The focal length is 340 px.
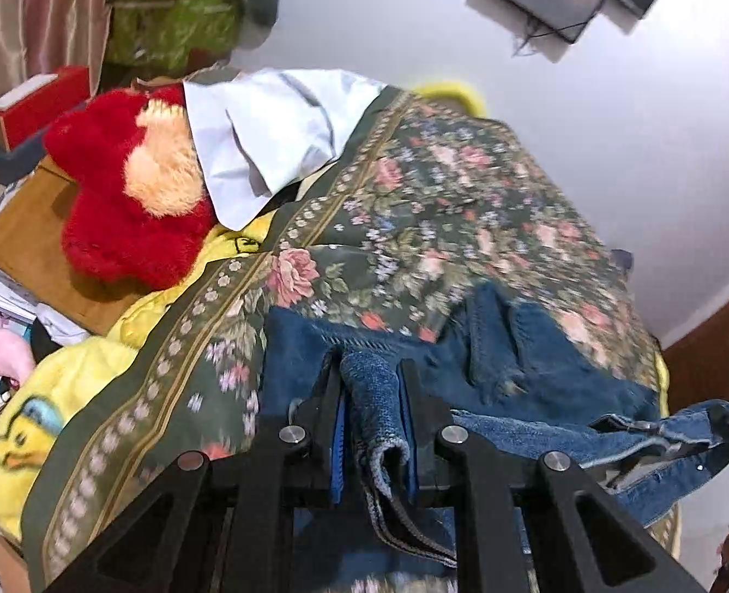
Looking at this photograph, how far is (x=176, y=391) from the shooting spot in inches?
7.79

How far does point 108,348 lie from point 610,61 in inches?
63.12

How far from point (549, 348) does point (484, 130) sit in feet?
1.551

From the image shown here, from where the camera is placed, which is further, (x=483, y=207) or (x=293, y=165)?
(x=483, y=207)

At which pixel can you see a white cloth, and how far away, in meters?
(275, 135), 0.401 meters

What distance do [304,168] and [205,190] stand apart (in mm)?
145

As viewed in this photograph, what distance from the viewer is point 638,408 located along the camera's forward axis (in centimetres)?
30.0

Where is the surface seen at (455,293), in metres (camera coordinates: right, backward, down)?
(0.102, -0.368, -0.003)

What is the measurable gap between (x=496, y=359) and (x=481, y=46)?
4.044ft

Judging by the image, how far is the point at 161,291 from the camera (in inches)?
11.79

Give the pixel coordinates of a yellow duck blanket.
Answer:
(73, 387)

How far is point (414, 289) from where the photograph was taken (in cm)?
35.3

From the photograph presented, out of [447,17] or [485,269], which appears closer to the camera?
[485,269]

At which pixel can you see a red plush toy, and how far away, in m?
[127, 206], 0.265 m

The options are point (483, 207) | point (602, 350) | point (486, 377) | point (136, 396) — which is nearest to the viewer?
point (136, 396)

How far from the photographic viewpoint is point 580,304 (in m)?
0.412

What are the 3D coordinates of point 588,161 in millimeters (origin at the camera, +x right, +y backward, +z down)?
(975, -1136, -583)

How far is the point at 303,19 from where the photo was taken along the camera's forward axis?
3.316 feet

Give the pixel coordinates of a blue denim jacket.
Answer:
(526, 370)

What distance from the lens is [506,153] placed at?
57.1 cm

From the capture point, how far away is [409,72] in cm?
111.3

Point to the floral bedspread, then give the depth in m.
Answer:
[427, 206], 0.448 m
